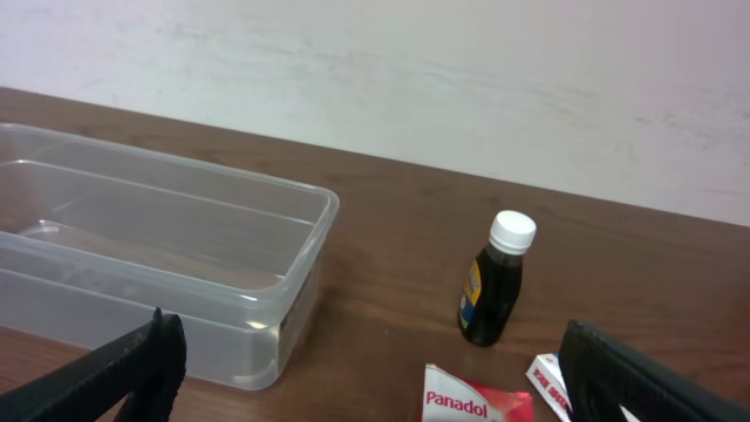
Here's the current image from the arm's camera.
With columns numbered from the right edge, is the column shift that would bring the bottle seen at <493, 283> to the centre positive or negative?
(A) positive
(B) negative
(A)

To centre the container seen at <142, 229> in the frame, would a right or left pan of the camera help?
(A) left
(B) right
(A)

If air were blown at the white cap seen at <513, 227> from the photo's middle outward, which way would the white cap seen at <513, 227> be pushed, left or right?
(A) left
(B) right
(B)

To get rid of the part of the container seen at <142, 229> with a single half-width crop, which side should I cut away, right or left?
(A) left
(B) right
(A)

